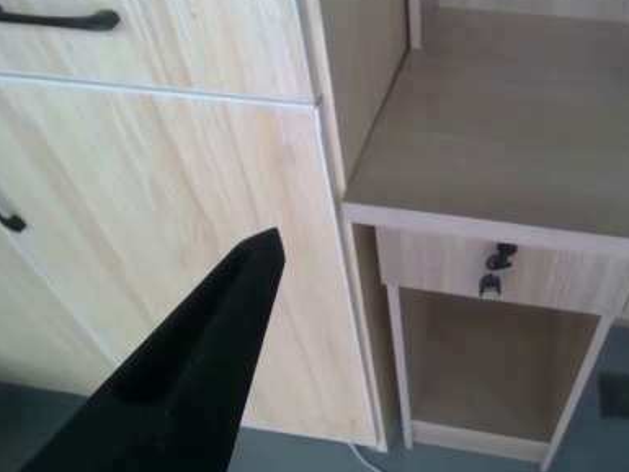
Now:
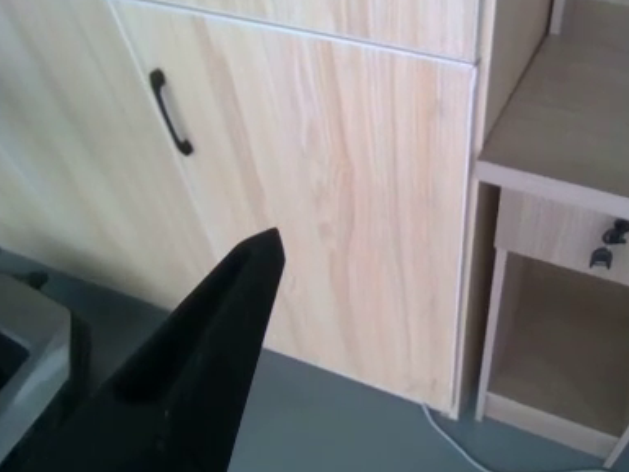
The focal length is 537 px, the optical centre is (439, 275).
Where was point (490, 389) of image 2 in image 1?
[414, 417]
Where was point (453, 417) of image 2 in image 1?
[382, 449]
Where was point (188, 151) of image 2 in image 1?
[20, 226]
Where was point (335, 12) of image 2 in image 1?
[147, 62]
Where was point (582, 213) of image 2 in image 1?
[462, 242]
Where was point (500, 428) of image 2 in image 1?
[433, 452]
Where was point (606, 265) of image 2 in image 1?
[497, 289]
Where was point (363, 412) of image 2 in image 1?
[287, 462]
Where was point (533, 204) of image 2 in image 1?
[411, 239]
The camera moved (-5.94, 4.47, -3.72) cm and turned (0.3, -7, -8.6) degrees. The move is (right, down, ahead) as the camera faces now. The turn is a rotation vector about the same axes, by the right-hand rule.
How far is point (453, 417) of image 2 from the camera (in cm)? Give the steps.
Same point in image 1: (382, 449)
Lens distortion: small
With the camera's turn undone = (382, 449) rotated by (-0.3, 7, 8.6) degrees = (422, 445)
Parallax in x = 422 − 453 = -31 px
Pixels from centre = 422 − 439 = -17 px
Depth = (focal length × move right − pixels from centre × move ahead) / parallax = (537 × (-5.94) − (-17) × (-3.72)) / (-31) = (-3189.78 − 63.24) / (-31) = -3253.02 / (-31) = 104.9 cm
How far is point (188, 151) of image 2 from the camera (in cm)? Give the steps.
Same point in image 1: (20, 226)
Lens distortion: small
With the camera's turn undone = (20, 226) rotated by (-0.3, 7, 8.6) degrees = (127, 180)
Parallax in x = 127 − 188 = -61 px
Pixels from centre = 127 − 439 = -312 px
Depth = (focal length × move right − pixels from centre × move ahead) / parallax = (537 × (-5.94) − (-312) × (-3.72)) / (-61) = (-3189.78 − 1160.64) / (-61) = -4350.42 / (-61) = 71.3 cm
